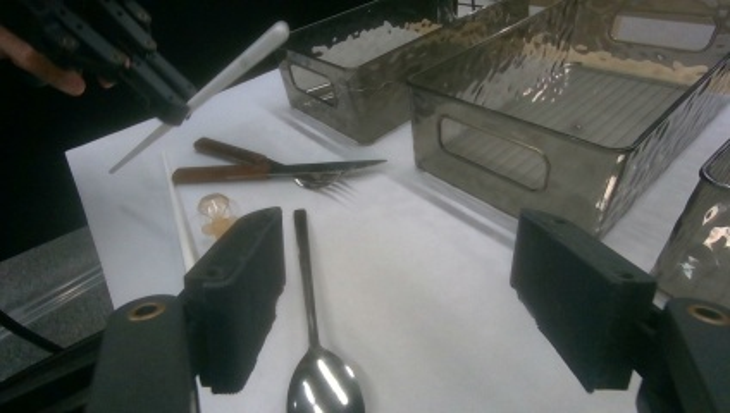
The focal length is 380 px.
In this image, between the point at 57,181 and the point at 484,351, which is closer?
the point at 484,351

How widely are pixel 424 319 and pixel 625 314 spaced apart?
0.504 feet

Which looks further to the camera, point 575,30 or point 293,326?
point 575,30

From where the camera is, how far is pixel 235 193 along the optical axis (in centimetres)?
33.3

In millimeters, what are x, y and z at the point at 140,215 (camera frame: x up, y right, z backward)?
(-8, -197, -327)

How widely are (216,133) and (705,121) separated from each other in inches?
17.83

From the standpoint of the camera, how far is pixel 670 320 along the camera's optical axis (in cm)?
6.2

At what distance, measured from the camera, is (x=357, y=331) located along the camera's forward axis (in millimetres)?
213

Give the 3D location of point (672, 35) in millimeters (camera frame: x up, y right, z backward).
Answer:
(159, 285, -344)

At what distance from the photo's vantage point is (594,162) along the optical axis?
19.2cm

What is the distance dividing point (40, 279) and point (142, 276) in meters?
1.29

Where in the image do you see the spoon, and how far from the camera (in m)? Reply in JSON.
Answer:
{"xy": [314, 343], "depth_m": 0.202}

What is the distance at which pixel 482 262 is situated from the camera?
237mm

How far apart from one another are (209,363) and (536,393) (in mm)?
163

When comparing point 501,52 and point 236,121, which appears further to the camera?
point 236,121

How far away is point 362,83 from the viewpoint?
0.32 m

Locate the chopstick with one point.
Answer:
[219,78]

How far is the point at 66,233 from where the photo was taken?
1247 mm

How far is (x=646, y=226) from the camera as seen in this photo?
0.784 ft
